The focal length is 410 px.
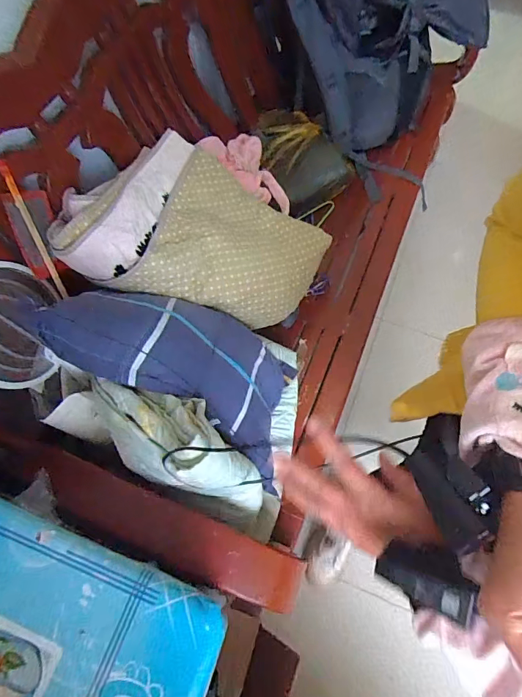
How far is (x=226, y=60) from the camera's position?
1.177 metres

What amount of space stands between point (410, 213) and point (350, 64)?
0.451m

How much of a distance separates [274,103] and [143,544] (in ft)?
4.013

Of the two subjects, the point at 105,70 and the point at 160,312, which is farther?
the point at 105,70

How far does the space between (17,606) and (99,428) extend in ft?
1.044

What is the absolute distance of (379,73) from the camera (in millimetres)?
1126

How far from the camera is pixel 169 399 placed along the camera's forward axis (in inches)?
25.91

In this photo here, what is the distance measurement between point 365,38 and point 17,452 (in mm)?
1359

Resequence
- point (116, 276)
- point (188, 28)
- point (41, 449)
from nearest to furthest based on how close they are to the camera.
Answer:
point (41, 449), point (116, 276), point (188, 28)

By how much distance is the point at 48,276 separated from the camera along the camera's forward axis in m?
0.756

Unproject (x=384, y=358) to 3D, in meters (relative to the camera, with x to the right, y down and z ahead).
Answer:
(0.355, 0.028, 1.180)

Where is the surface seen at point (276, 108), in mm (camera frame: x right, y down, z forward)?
(46, -733, 1251)

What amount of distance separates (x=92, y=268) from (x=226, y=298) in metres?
0.260

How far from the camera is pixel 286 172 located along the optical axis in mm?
1188

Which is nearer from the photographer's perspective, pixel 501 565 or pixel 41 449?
pixel 501 565

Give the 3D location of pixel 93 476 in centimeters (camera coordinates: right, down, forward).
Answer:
(-28.0, 21.4, 68.6)

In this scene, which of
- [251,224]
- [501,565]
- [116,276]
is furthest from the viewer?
[251,224]

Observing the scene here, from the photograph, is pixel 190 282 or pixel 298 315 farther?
pixel 298 315

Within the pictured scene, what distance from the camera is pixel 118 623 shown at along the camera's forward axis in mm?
477

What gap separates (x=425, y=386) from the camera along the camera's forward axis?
0.609 metres

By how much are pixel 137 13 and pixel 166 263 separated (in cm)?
61.2

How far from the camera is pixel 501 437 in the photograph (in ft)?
0.914

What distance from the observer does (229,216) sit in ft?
2.925
